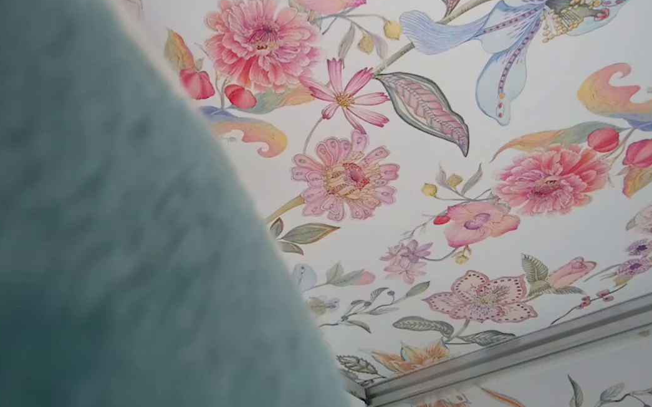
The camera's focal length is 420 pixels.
How far do you reckon point (353, 277) is from point (588, 91), in meters? No need to be exact. 0.40 m
Camera distance of point (404, 65), in meters? No need to be exact. 0.46 m
Need depth of point (380, 133) from the camera. [meters] No need to be exact. 0.52 m
Could you work out the distance between point (380, 133) and point (416, 317), in meters? No need to be exact. 0.40 m
Please tell me the depth of point (416, 317) as seen from the camera. [meters] No need to be exact. 0.81 m
Estimate the distance from the camera to point (479, 194). [meters] No need to be exact. 0.61 m
Would you say point (588, 91) lies more than 0.29 m from where the camera is? yes
Quick one: depth of point (353, 277), in meters? No need to be exact. 0.73 m
